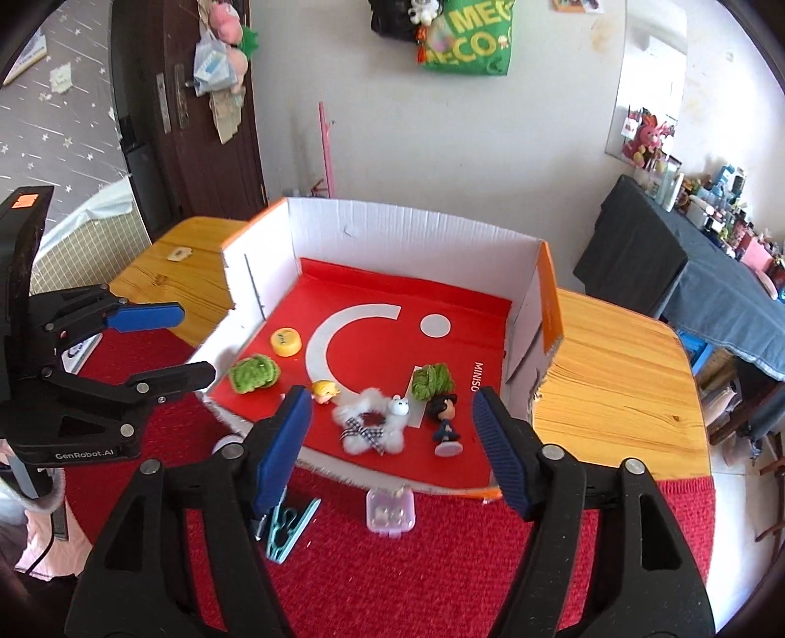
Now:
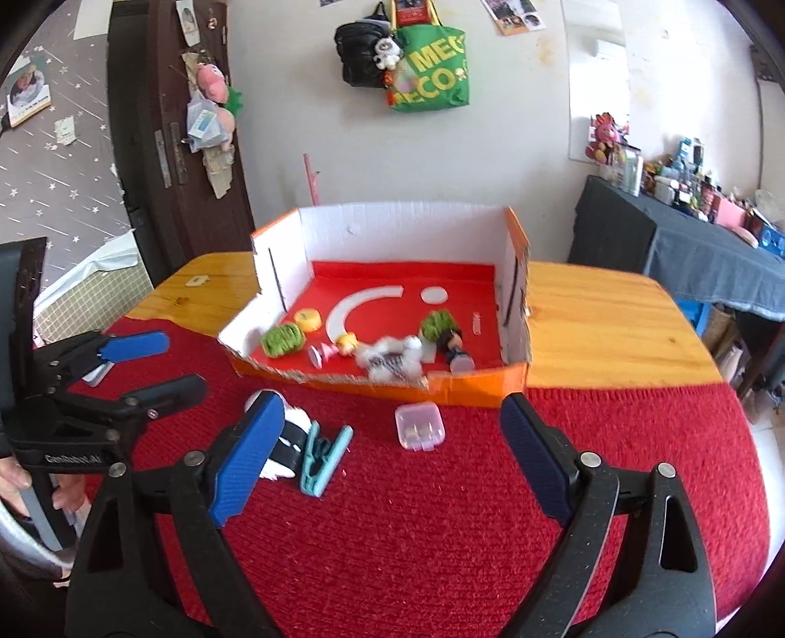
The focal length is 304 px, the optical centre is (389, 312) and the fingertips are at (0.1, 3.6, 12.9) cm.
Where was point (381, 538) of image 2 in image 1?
[338, 608]
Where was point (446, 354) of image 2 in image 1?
[435, 425]
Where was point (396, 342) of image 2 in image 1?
[380, 399]
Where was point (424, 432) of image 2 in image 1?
[395, 516]
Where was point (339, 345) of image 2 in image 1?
[315, 393]
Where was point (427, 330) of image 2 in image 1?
[418, 391]
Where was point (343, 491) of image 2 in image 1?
[307, 560]
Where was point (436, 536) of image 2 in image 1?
[388, 615]
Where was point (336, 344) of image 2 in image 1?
[313, 390]
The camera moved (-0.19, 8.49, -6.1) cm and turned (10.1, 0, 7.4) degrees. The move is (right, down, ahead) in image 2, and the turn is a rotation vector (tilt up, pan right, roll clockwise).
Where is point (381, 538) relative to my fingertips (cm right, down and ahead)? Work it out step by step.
Same point in image 1: (338, 608)
Lens distortion: too large to triangulate
Depth by eye ≈ 15.4 cm
Right of the camera ≈ -0.5 cm
Down from the camera ≈ 14.4 cm
Offset = (right, down, depth) - fingertips = (-0.5, 14.4, 15.4) - (0.1, 3.6, 12.9) = (-0.6, 10.8, 2.5) cm
Between the fingers? no
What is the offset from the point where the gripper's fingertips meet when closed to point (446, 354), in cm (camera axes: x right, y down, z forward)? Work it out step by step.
Same point in image 1: (435, 425)
Lens distortion: small
With the camera's turn undone = (435, 425) rotated by (-10.1, 0, -7.4) degrees = (458, 483)
Parallax in y = 483 - 354 = 129 px
Pixels from centre = 483 - 312 = 171 px
Depth = (focal length * move down - pixels from centre * move ahead) / parallax = (304 * 8.49 - 171 * (-6.1)) / 129 = (2580.96 - (-1043.1)) / 129 = 3624.06 / 129 = 28.1 cm
Right of the camera = (x - centre x) * depth / focal length = (446 - 389) * 28.1 / 304 = 5.3 cm
Down from the camera = (y - centre y) * depth / focal length = (354 - 312) * 28.1 / 304 = 3.9 cm
Offset = (right, down, depth) - fingertips = (5.3, 3.9, 28.1) - (0.1, 3.6, 12.9) = (5.2, 0.3, 15.2) cm
Between the fingers? no
